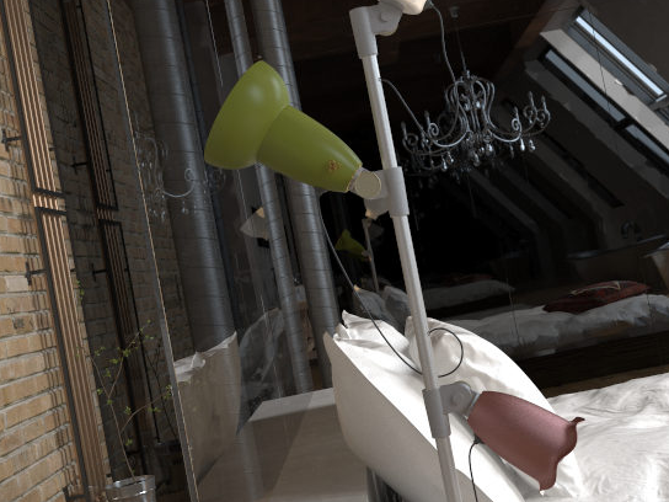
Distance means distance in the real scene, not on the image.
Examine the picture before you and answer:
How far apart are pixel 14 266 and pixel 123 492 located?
3.41 feet

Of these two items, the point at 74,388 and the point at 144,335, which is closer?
the point at 74,388

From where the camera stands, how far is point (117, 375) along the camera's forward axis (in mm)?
4824

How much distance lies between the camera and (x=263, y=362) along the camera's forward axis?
272 centimetres

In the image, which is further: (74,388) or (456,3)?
(456,3)

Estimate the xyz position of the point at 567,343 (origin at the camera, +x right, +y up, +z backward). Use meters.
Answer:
(1.13, -0.45, -5.23)

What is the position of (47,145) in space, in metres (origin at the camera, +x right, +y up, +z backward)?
(-1.25, 0.46, -4.87)

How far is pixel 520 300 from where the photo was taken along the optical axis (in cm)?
524

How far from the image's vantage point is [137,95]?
1.66 metres

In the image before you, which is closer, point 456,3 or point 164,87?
point 164,87

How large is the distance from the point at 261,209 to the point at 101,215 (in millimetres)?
2021

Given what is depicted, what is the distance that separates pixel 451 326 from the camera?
8.82ft

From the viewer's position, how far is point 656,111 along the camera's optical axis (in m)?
5.24

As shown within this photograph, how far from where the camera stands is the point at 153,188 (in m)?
1.65

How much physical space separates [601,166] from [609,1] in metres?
0.82

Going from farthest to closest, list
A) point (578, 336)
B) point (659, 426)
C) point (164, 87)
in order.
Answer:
point (578, 336) → point (659, 426) → point (164, 87)

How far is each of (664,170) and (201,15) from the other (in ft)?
10.3

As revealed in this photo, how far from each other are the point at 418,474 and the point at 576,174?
11.1 ft

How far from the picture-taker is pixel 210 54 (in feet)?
9.28

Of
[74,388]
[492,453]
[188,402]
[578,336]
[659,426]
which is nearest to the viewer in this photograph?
[188,402]

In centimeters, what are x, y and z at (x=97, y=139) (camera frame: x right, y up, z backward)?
(-113, 53, -531)

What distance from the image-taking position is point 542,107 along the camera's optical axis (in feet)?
17.2

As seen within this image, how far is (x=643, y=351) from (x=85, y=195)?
110 inches
